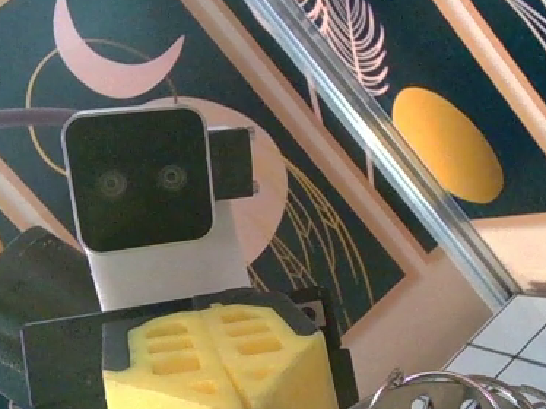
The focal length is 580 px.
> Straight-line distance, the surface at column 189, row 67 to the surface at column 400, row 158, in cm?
31.1 cm
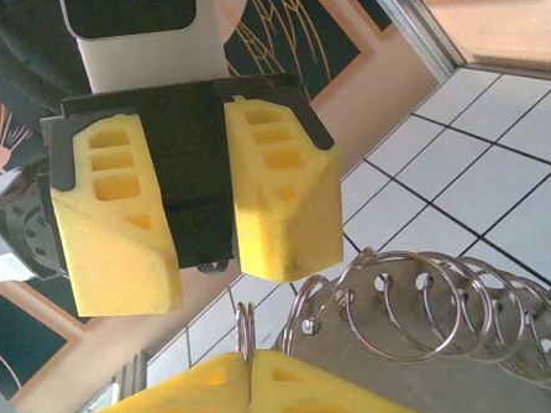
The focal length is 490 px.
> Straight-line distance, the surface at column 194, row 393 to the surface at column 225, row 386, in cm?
0.5 cm
